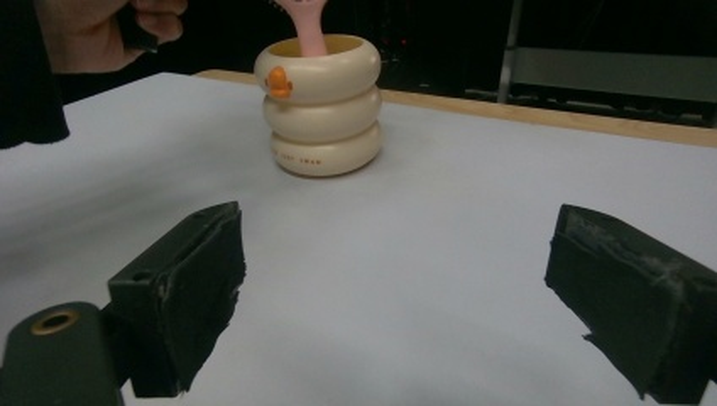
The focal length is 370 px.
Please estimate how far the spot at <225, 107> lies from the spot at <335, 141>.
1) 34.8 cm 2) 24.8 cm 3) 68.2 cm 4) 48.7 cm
2) 24.8 cm
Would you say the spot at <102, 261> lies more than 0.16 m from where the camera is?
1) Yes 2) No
1) Yes
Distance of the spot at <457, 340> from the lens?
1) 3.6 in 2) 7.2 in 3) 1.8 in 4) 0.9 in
2) 7.2 in
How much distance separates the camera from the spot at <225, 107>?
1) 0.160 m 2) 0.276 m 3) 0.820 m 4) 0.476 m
4) 0.476 m
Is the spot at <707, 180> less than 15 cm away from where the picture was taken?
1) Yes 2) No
2) No
